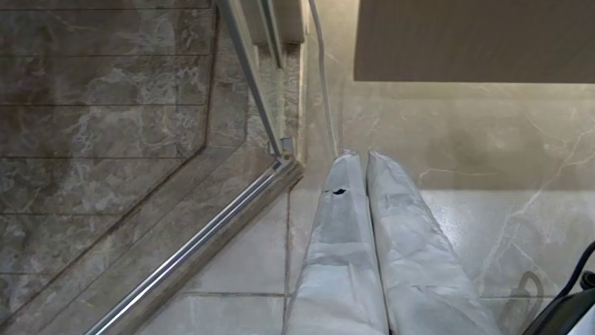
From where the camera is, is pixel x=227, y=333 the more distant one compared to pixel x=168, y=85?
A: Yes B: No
B
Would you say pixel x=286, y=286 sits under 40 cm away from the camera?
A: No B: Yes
A
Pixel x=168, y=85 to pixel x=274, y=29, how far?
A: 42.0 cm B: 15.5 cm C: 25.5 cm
B
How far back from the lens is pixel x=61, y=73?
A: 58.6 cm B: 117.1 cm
A
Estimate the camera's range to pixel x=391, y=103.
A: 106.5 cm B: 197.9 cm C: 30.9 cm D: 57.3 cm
D
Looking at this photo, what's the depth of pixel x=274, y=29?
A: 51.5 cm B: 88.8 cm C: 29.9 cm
A
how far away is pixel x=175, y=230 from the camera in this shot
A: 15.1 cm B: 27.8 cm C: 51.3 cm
C
